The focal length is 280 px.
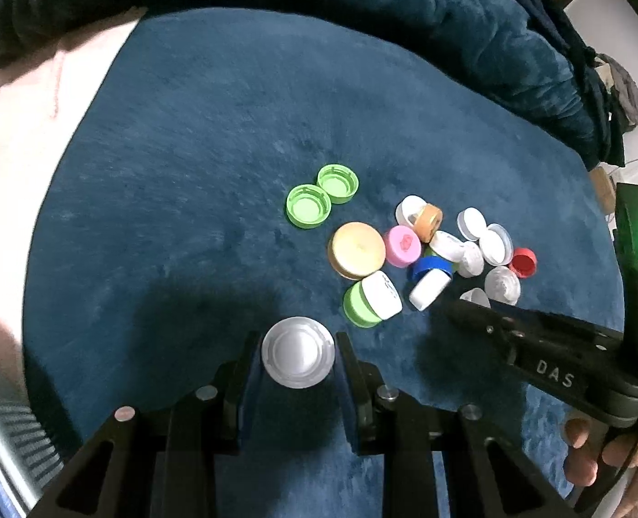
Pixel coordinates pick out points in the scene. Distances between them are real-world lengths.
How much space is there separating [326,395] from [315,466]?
0.05 meters

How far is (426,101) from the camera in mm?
288

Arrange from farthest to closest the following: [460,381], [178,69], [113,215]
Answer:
1. [178,69]
2. [460,381]
3. [113,215]

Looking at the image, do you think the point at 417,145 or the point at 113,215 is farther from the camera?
the point at 417,145

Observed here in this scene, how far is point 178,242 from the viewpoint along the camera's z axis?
16.3cm

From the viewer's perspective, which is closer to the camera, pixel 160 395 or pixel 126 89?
pixel 160 395

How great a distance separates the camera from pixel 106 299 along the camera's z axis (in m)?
0.14

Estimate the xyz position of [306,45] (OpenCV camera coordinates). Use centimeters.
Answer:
(-1.1, -26.1, 27.0)

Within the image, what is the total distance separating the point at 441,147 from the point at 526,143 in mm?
264

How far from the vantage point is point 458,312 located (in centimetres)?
16.7

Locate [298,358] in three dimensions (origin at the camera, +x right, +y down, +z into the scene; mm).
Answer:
(-8, 41, 112)

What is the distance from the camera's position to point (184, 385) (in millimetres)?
136

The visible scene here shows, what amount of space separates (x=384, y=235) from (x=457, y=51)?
1.153 ft

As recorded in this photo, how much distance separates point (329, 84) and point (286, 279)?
0.21 metres

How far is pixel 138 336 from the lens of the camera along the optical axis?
0.14 metres

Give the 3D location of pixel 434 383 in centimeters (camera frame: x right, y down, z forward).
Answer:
(8.3, 8.7, 17.4)

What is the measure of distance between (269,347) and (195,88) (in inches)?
9.34

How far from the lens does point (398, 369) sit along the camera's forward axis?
0.561 ft

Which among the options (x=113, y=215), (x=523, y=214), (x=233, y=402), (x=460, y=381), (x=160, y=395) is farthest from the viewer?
(x=523, y=214)

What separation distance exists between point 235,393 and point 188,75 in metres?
0.28

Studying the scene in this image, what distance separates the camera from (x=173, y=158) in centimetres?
18.1

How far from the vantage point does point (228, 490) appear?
4.66 inches

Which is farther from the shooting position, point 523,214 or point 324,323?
point 523,214
